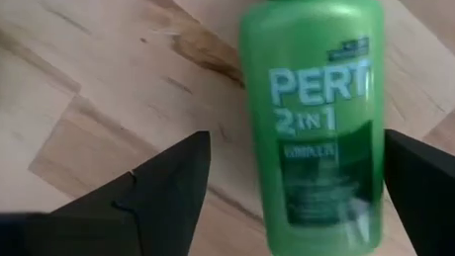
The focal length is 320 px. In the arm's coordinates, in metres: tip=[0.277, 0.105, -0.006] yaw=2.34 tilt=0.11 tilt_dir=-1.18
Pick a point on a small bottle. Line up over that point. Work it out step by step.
Small bottle: pixel (313, 32)
Going straight down, the gripper lands at: (300, 141)
Error right in the image ≈ 0.001 m
Error up in the image ≈ 0.040 m
Image right, in the arm's axes = (cos(yaw), sin(yaw)) = (cos(2.34), sin(2.34)) = (-0.696, 0.718)
Image up, in the arm's axes = (-sin(yaw), cos(yaw)) = (-0.718, -0.696)
Move = error right * image right + error up * image up = 0.001 * (-0.696, 0.718) + 0.040 * (-0.718, -0.696) = (-0.029, -0.027) m
Goal = tip + move = (0.277, 0.105) + (-0.029, -0.027) = (0.248, 0.078) m
Distance to move = sqrt((-0.029)^2 + (-0.027)^2) = 0.040 m
Already lined up (within 0.02 m)? 0.040 >= 0.02, so no
